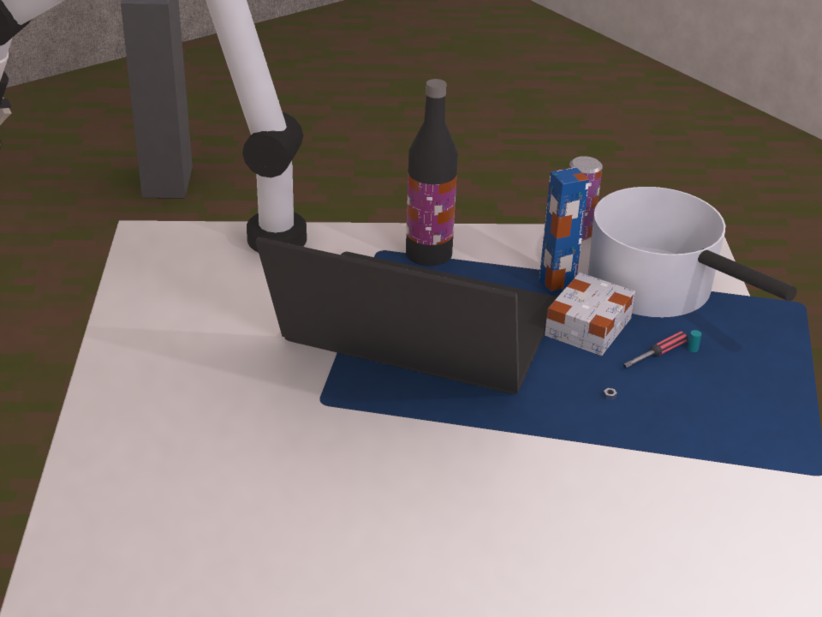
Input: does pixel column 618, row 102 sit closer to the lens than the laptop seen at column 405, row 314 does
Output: No
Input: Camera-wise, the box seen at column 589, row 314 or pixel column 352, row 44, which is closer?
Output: The box seen at column 589, row 314
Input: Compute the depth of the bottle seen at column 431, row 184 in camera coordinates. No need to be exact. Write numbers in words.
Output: One hundred ninety-three centimetres
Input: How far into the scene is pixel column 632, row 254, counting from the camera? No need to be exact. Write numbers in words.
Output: One hundred eighty-seven centimetres
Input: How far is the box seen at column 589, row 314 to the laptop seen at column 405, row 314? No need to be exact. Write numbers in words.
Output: Thirty centimetres
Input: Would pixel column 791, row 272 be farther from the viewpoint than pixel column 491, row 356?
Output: Yes
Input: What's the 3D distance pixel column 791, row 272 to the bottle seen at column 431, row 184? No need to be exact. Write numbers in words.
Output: Two hundred four centimetres
